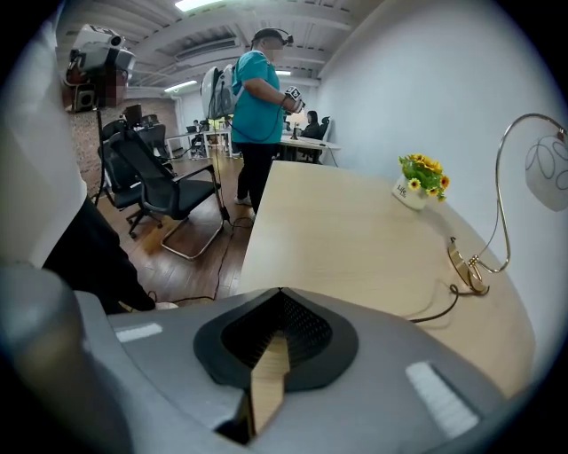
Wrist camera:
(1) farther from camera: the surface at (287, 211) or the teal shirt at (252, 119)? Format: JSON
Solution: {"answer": "teal shirt at (252, 119)"}
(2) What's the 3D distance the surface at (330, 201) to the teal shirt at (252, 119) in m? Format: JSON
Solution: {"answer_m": 0.740}
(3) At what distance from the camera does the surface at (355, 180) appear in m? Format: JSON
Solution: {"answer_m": 0.439}
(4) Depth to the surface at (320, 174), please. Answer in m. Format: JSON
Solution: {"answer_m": 0.444}
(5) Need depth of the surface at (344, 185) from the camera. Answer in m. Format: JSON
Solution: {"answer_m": 0.385}
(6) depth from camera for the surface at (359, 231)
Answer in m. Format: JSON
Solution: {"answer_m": 0.222}
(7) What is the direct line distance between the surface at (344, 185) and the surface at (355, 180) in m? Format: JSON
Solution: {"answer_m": 0.096}
